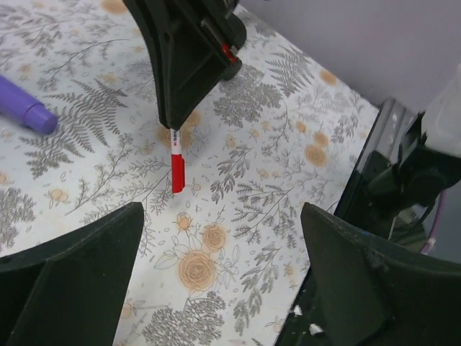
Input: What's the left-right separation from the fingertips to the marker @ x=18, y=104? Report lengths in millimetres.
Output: Looks like 213 mm left.
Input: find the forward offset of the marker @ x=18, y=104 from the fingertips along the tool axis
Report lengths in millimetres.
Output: Roughly 157 mm.
